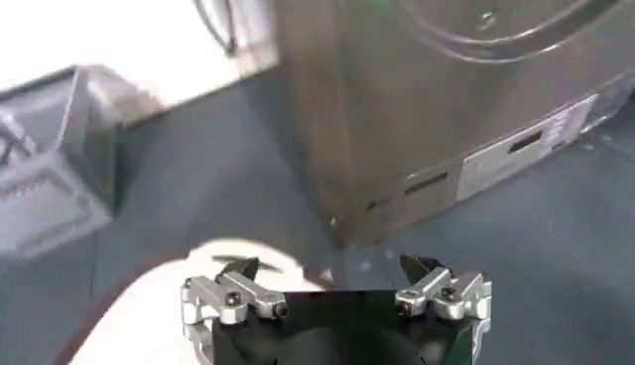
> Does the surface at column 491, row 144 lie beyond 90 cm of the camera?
No
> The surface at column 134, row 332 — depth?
Maybe 35.1 cm.
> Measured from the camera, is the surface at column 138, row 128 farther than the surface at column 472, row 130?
Yes
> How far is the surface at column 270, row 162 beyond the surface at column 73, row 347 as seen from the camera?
It's 49.7 cm deeper.
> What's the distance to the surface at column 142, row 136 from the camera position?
Roughly 99.5 cm from the viewpoint.
